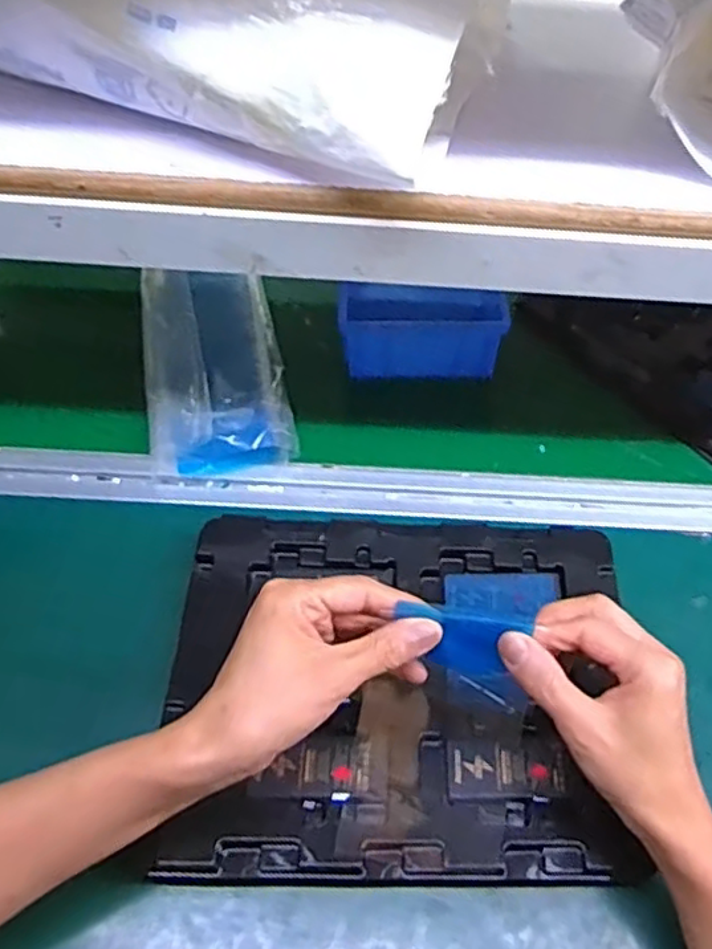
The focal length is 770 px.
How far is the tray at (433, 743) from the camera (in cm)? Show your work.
Opposite edges: (147, 868), (654, 868)
Actual size: about 31.0 cm
Size in the image = 654 - 147 = 507 px
Distance from the camera = focal length * actual size / size in the image = 770 * 31.0 / 507 = 47.1 cm
